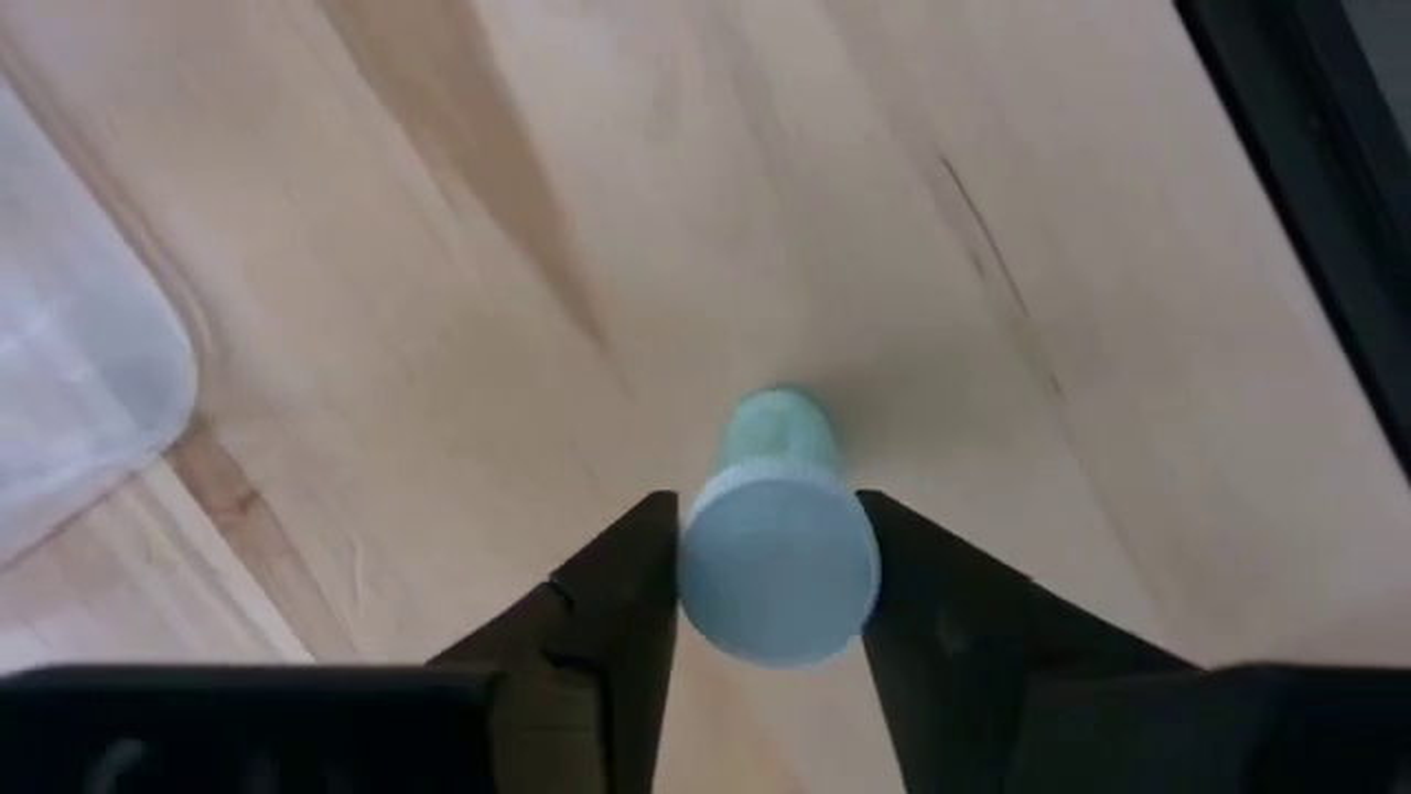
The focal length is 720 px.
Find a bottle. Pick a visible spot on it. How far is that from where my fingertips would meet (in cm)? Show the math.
Where the fingertips would meet: at (776, 527), depth ~ 11.0 cm
Bottle: at (777, 578), depth ~ 8.8 cm
Forward = object depth - fingertip depth = 8.8 - 11.0 = -2.2 cm
Right of the fingertips ~ -0.2 cm
Down from the fingertips ~ 0.3 cm
Straight-line distance = sqrt(forward**2 + right**2 + down**2) = sqrt((-2.2)**2 + (-0.2)**2 + 0.3**2) = 2.2 cm
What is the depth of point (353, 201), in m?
0.160
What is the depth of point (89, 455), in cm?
18.0
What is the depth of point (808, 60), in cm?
14.7
